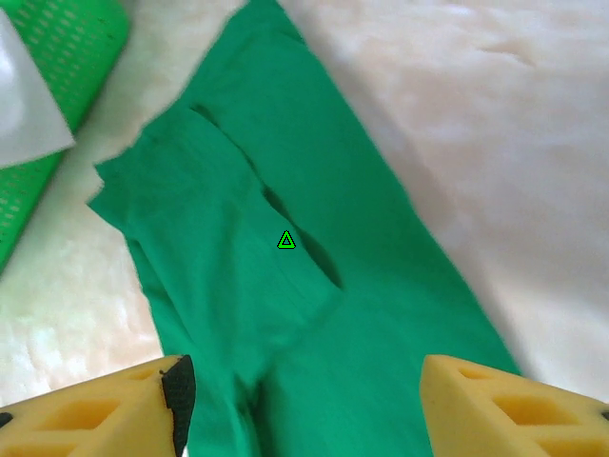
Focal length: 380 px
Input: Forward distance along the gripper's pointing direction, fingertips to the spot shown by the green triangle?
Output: about 116 millimeters
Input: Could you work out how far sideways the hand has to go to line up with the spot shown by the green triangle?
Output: left by 10 millimeters
